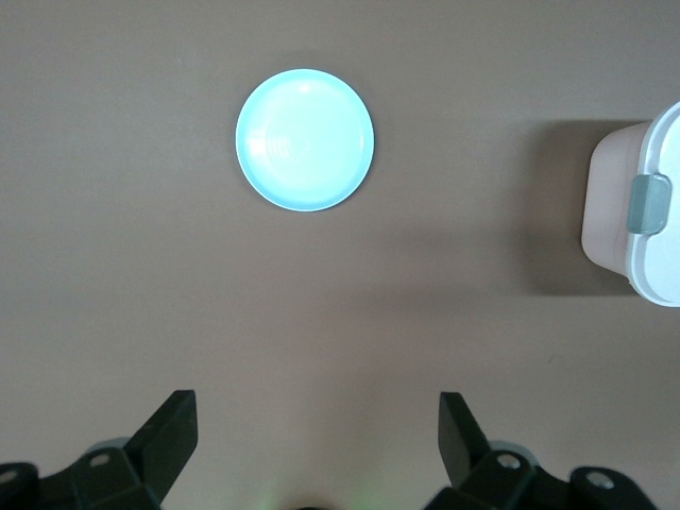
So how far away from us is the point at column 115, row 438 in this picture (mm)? 638
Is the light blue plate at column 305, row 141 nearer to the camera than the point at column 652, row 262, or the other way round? point at column 652, row 262
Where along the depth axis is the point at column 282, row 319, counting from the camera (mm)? 615
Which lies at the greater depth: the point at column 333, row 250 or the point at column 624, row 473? point at column 624, row 473
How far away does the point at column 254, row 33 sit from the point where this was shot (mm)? 541
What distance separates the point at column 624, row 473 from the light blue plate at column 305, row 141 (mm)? 753
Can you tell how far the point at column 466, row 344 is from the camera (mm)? 635
